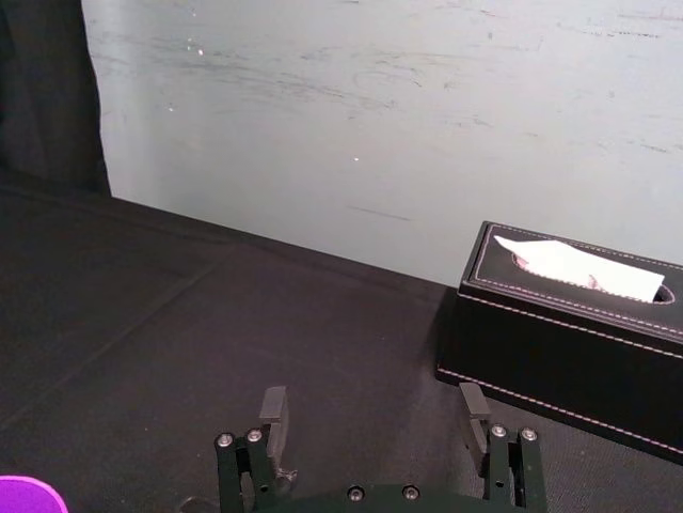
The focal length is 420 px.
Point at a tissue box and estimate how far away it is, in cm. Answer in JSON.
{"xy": [589, 358], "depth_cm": 28.3}
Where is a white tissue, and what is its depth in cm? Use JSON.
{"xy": [551, 259], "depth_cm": 32.7}
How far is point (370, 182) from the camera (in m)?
0.736
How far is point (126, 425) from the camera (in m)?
0.283
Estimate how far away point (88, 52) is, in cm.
72.0
